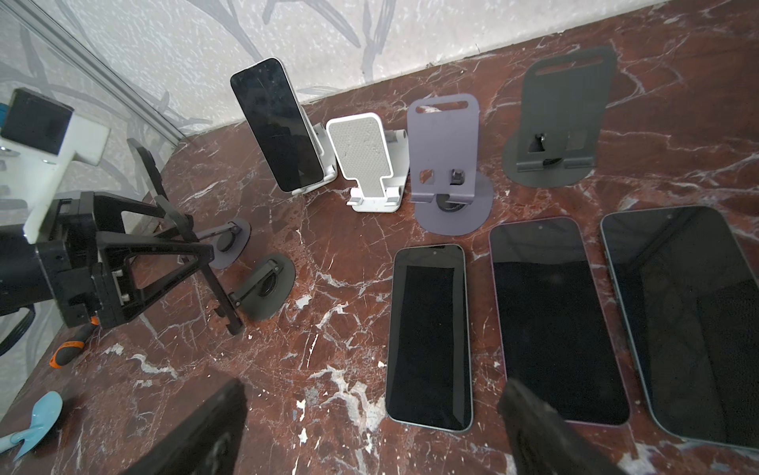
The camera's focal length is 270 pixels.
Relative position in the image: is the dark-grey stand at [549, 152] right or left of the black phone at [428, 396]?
right
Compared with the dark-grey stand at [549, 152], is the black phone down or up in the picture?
down
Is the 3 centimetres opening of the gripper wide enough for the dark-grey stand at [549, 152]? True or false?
false
